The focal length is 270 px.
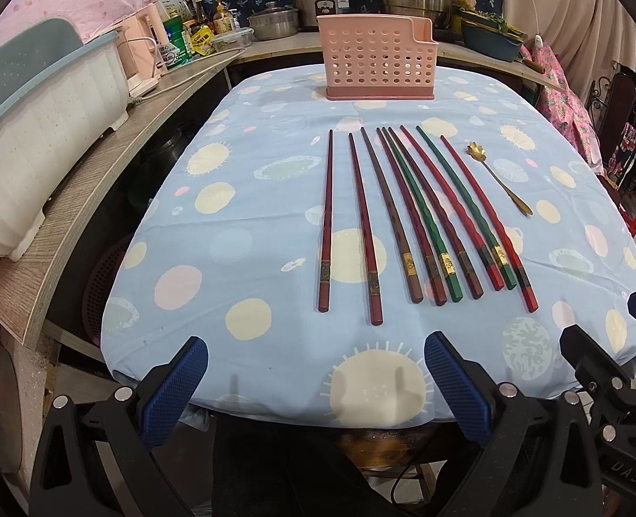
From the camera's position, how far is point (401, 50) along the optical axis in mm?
294

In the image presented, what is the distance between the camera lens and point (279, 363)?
16.5 centimetres

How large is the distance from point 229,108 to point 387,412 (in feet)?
1.65

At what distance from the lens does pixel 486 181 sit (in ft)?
0.79

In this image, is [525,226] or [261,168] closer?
[525,226]

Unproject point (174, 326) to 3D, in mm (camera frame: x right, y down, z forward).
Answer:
(-115, 55, 186)

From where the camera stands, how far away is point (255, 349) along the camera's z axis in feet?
0.56

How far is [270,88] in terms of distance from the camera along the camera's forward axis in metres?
0.44

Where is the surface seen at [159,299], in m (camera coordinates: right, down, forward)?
(-0.139, 0.037, 0.201)

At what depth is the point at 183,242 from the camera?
0.24 metres

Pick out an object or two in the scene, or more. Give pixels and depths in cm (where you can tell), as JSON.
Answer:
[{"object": "pink perforated utensil holder", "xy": [378, 58], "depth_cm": 30.7}, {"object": "wooden counter", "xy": [76, 185]}, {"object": "gold spoon", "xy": [477, 152], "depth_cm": 26.1}, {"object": "blue dotted tablecloth", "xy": [248, 202], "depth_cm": 25.5}]

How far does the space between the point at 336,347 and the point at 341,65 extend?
1.265 feet

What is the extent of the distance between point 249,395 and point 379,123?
340 mm

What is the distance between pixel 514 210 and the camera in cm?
21.4

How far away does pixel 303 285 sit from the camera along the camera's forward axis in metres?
0.20

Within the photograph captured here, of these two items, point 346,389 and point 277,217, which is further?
point 277,217

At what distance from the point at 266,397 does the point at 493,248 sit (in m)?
0.21

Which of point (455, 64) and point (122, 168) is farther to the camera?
point (455, 64)
